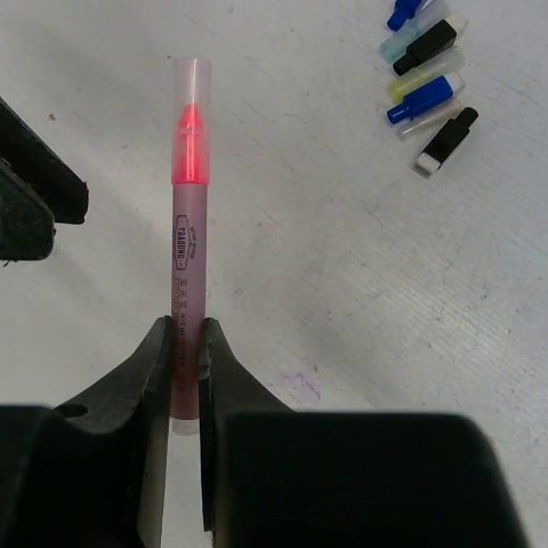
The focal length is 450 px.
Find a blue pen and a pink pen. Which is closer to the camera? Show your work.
Blue pen: pixel (437, 91), depth ≈ 24.5 cm
Pink pen: pixel (191, 137), depth ≈ 14.0 cm
Comparison: 14.0 < 24.5
Closer: pink pen
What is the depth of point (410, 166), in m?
0.257
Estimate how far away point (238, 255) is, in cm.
28.7
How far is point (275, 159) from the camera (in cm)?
28.3
